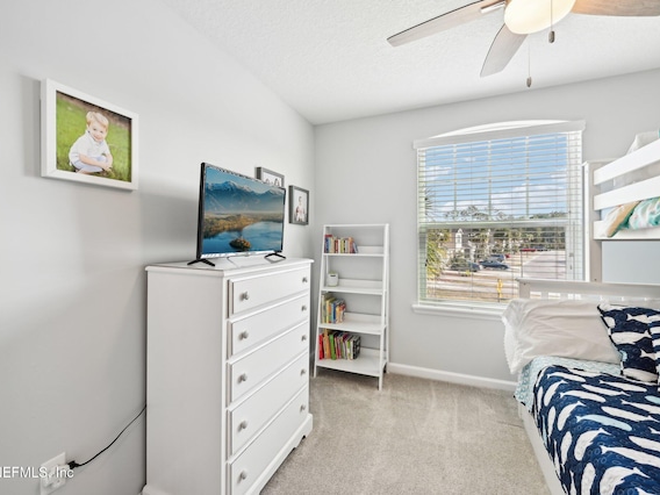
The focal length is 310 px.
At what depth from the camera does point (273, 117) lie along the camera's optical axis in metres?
2.67

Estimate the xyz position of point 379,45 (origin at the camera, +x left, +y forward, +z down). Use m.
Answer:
(-0.31, 2.02, -1.29)

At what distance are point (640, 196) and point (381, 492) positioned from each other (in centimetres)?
198

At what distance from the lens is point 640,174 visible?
180 cm

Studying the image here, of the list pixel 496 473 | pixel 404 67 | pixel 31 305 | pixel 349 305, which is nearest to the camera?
pixel 31 305

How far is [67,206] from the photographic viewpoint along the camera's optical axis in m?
1.23

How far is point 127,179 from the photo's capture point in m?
1.44

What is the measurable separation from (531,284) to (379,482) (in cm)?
166

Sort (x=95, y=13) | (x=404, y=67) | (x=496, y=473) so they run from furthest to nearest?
(x=404, y=67) > (x=496, y=473) > (x=95, y=13)

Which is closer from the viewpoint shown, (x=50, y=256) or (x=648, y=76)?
(x=50, y=256)

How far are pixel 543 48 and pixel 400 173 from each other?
4.46ft

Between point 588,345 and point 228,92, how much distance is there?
109 inches

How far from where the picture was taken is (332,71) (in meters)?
2.33

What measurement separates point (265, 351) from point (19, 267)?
3.47ft

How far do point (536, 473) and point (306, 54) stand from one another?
9.40 ft

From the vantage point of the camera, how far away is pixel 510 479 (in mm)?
1729

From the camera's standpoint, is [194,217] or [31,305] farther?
[194,217]

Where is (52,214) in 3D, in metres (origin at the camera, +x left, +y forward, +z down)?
(1.08, 1.18, -0.13)

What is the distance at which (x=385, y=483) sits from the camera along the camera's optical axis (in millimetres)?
1679

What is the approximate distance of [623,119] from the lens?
8.16 feet

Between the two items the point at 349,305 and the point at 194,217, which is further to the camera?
the point at 349,305

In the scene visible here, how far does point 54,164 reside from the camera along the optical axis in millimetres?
1151

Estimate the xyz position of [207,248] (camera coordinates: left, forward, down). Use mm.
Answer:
(605, 1519, 3)
